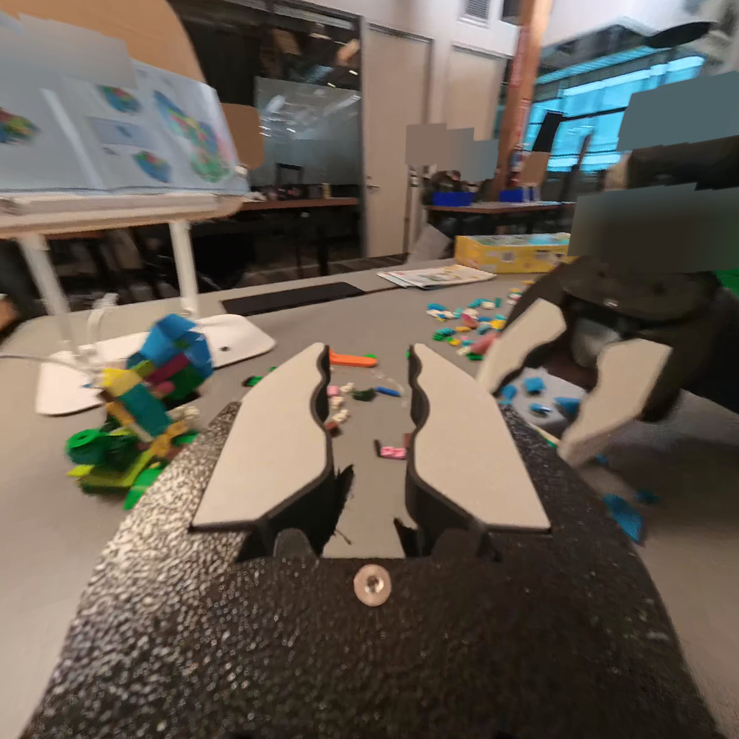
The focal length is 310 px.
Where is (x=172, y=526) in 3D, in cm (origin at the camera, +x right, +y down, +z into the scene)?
(-3.9, 3.1, 6.1)

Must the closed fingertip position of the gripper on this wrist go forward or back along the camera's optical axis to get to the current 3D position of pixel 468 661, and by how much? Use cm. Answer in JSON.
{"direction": "back", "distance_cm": 10.2}

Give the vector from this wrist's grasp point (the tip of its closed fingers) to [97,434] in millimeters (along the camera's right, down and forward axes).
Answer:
(-172, 50, 51)

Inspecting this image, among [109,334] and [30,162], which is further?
[109,334]

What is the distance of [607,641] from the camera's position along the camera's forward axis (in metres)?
0.045

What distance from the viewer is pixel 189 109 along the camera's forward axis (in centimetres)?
36.3

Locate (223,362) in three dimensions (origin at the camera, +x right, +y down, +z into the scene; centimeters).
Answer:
(-16.8, -0.8, 35.6)

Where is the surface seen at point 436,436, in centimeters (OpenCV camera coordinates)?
(1.8, 1.8, 8.2)

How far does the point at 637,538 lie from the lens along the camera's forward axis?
0.582ft

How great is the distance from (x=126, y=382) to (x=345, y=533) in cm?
15.5

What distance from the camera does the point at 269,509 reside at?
2.52 inches

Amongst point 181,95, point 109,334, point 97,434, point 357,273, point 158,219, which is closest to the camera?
point 97,434

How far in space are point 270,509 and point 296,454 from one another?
15 mm

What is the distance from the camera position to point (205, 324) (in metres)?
0.457

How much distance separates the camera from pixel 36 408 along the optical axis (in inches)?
11.34

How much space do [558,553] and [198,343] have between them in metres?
0.228

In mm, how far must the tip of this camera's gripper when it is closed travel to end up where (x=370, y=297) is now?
452

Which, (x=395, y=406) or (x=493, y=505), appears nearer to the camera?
(x=493, y=505)

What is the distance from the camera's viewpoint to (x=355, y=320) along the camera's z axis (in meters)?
0.480

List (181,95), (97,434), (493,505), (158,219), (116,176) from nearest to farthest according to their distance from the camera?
(493,505)
(97,434)
(116,176)
(158,219)
(181,95)

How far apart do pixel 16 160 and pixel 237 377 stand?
0.754 feet

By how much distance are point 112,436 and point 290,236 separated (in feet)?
13.286

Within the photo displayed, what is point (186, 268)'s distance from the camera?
1.328ft

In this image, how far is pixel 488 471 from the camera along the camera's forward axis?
73 mm

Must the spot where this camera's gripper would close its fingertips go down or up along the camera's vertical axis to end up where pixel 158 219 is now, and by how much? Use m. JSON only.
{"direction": "up", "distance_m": 0.148}

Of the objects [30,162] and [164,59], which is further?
[164,59]
